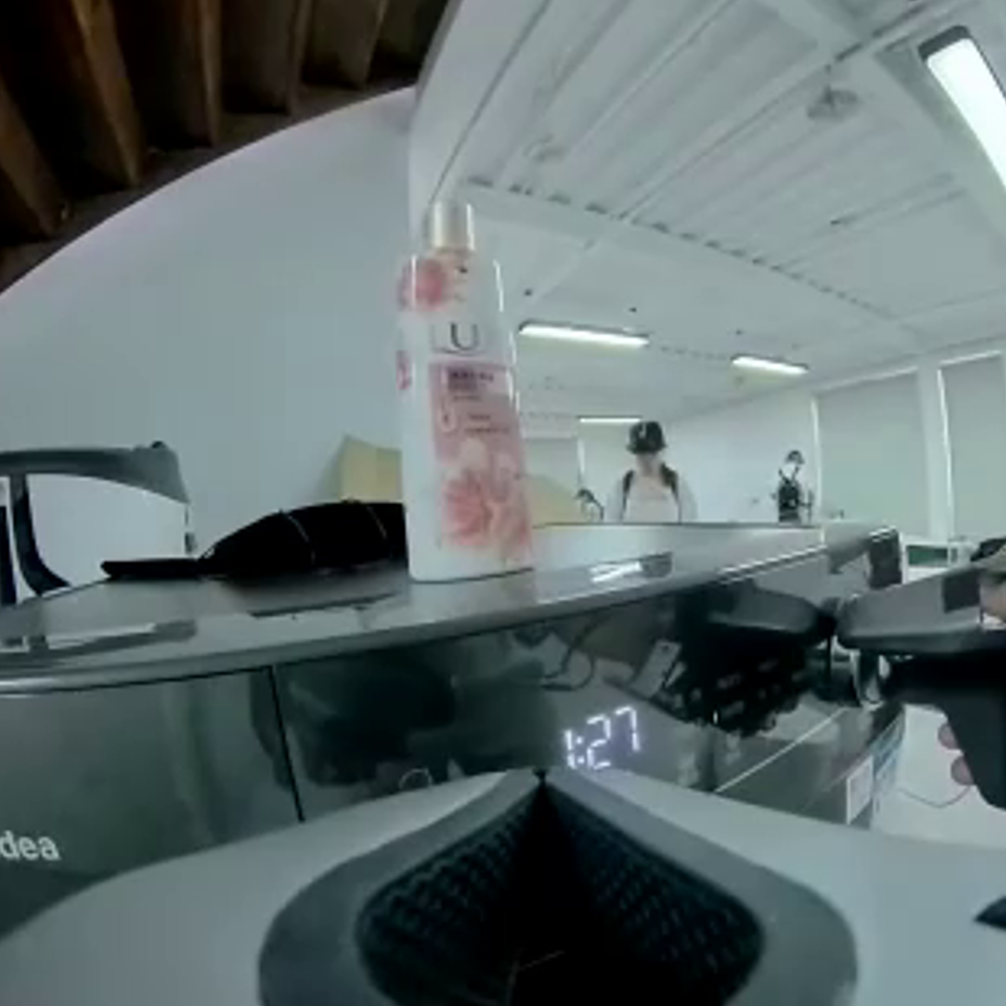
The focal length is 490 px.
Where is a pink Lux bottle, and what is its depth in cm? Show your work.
Position in the image: (465, 455)
Endpoints: (401, 395), (514, 385)
Apparent size = sqrt((514 - 401)^2 + (395 - 385)^2) = 113 px
Physical size ≈ 6.2 cm
Distance from the camera = focal length * physical size / apparent size = 490 * 6.2 / 113 = 26.9 cm
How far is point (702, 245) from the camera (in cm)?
304.3
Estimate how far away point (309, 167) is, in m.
1.308
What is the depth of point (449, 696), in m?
0.143
